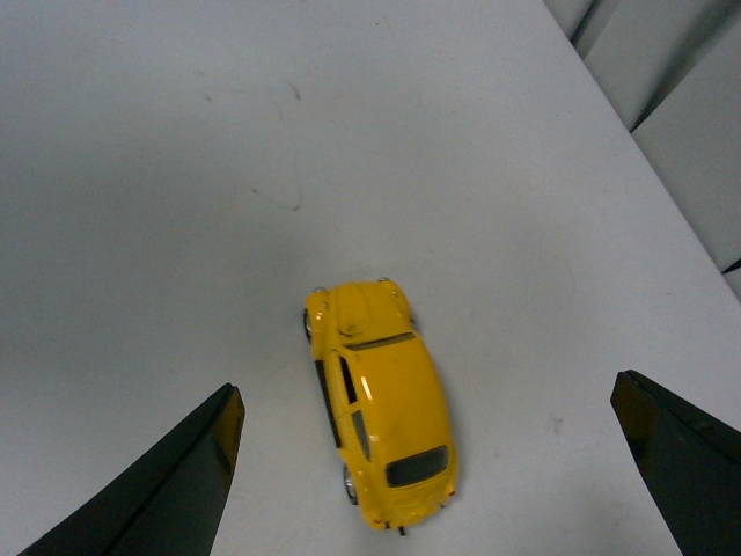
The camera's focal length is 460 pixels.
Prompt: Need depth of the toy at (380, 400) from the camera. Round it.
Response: ~17 centimetres

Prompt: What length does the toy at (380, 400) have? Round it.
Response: ~10 centimetres

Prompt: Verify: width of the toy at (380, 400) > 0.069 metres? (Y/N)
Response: N

